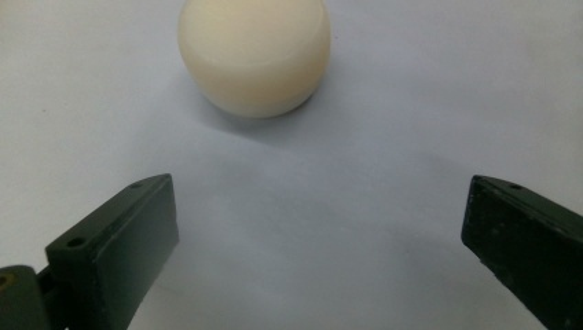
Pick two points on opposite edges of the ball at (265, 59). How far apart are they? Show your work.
True size ~ 6.0 cm
Edge pixels: (183, 59), (327, 59)
Size in pixels = 327 - 183 = 144 px
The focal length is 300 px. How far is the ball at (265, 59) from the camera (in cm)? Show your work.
Distance from the camera = focal length * true size / size in pixels = 300 * 6.0 / 144 = 12.5 cm
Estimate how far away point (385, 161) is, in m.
0.14
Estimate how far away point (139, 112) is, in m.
0.15
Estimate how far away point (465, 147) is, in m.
0.14
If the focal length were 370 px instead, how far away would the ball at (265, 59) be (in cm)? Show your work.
Distance from the camera = focal length * true size / size in pixels = 370 * 6.0 / 144 = 15.4 cm
